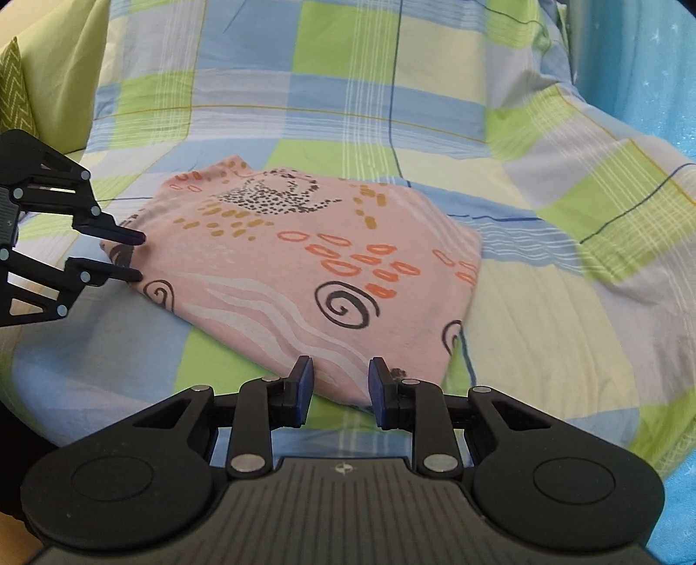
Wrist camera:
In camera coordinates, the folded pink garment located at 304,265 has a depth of 8 inches.
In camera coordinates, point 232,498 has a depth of 2 inches.
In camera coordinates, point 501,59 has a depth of 18 inches.
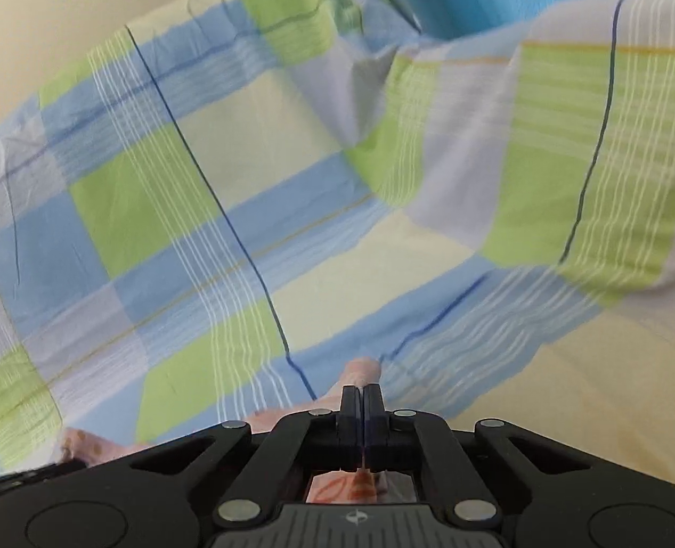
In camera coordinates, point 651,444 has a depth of 5 inches.
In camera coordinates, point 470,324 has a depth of 9 inches.
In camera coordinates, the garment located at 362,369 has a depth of 6 inches.
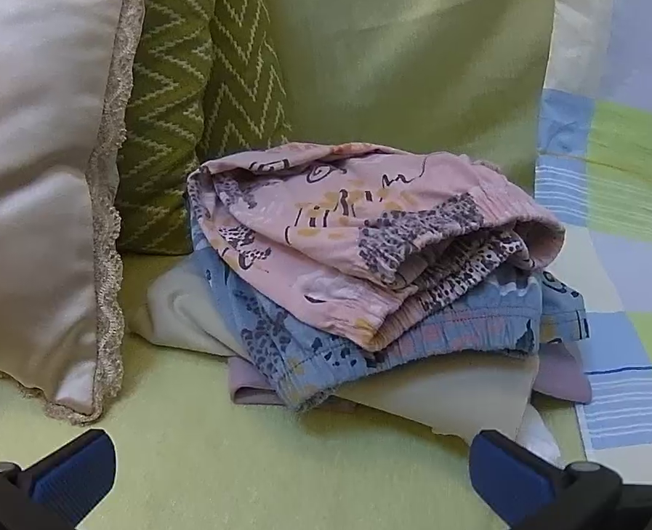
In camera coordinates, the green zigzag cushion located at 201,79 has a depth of 18 inches.
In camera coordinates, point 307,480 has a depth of 11 inches.
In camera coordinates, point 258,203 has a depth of 14 inches.
